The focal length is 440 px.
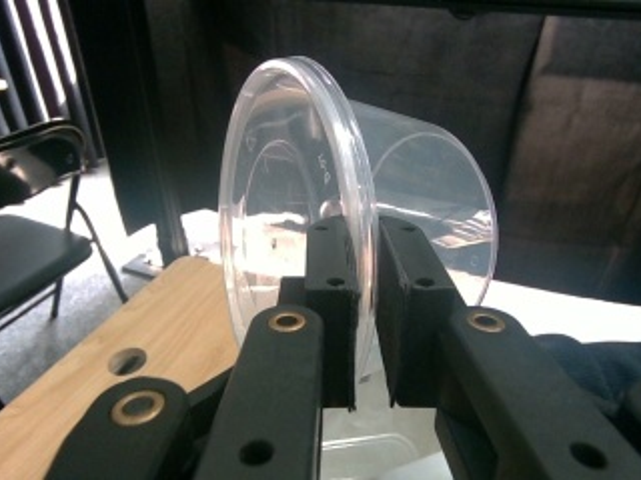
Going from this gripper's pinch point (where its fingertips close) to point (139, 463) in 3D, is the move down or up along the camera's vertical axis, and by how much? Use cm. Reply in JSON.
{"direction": "down", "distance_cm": 1.8}

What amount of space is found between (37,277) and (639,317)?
5.255ft

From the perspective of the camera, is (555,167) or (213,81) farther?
(213,81)

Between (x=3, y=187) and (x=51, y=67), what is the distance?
4.955ft

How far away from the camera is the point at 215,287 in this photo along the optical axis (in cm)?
72.4

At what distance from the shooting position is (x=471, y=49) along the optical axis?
1.16m

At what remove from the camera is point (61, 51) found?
2.08m

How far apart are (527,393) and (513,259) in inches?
57.69

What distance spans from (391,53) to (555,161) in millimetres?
554

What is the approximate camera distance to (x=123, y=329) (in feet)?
2.08

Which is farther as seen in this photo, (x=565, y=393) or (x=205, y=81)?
(x=205, y=81)

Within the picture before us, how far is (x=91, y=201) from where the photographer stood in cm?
221.0

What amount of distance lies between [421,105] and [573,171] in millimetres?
463

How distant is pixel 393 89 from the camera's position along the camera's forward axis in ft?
4.26

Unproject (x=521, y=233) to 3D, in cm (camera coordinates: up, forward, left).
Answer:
(2.2, 134.1, -62.2)

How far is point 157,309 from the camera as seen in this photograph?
0.67 meters

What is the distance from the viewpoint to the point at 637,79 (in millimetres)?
1055

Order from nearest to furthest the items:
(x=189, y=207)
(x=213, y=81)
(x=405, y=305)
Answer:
(x=405, y=305) → (x=213, y=81) → (x=189, y=207)

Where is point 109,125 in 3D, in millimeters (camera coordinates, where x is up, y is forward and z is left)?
(378, 1414, 693)

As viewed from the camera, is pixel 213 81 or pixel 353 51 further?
pixel 213 81

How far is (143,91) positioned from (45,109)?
3.438 ft

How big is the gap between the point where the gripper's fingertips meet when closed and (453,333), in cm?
4.5

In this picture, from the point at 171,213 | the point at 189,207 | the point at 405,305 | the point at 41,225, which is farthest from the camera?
the point at 189,207

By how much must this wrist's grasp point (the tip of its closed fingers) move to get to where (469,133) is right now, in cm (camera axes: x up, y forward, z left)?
(31.9, 115.2, -42.5)

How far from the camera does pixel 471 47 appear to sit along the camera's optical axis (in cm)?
116.1

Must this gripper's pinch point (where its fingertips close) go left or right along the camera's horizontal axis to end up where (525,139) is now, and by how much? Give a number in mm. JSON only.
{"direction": "right", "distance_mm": 562}

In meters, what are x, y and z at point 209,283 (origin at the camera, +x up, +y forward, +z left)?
(-0.072, 0.730, 0.187)
